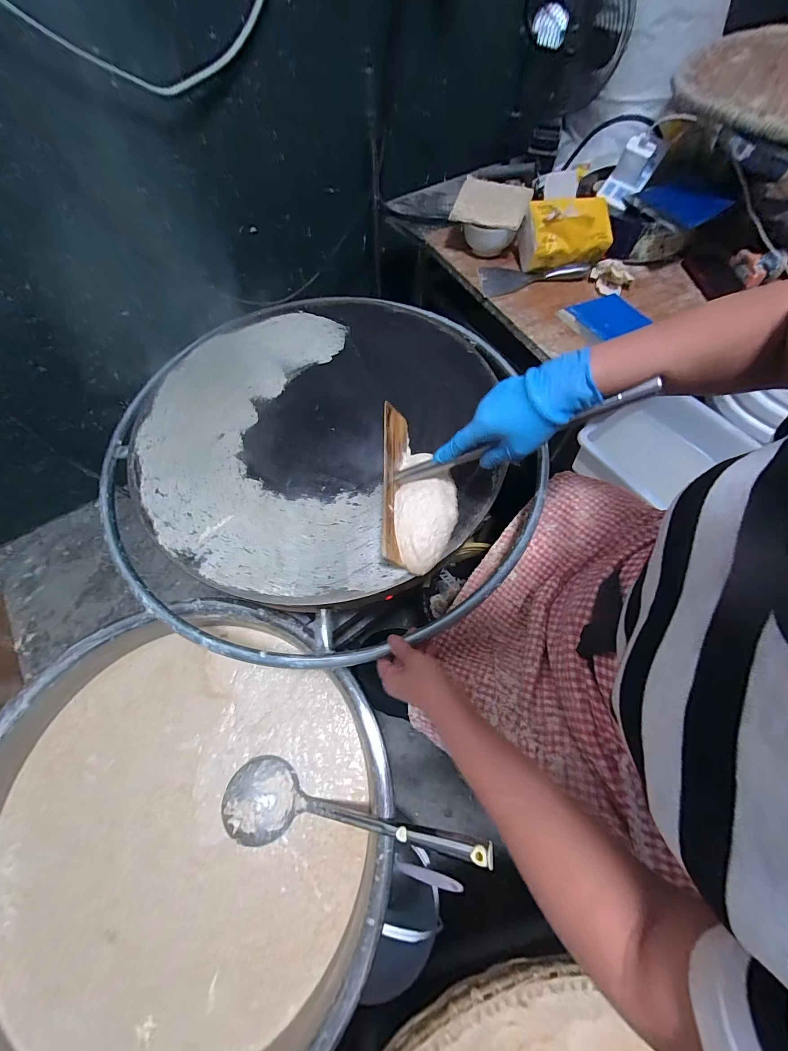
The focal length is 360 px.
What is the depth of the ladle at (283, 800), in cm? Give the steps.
Opposite edges: (221, 820), (493, 847)
Actual size ≈ 37.3 cm
Size in the image = √((493 - 221)² + (847 - 820)²) = 273 px
Depth = focal length × actual size / size in the image = 360 × 37.3 / 273 = 49.2 cm
